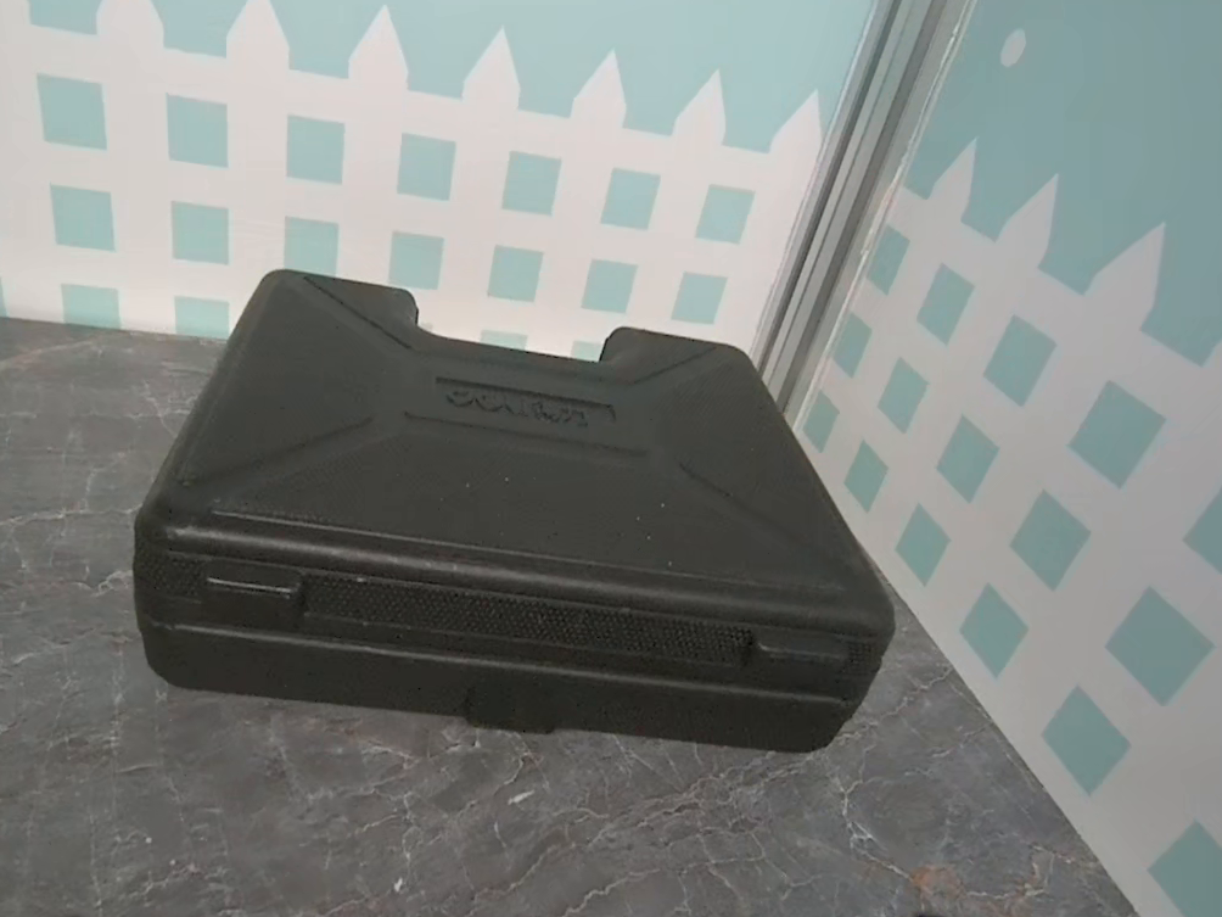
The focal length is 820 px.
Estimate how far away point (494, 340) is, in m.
0.52
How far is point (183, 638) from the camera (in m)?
0.24
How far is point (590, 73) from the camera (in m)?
0.44
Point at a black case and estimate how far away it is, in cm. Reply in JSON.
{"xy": [489, 493], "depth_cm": 25.9}
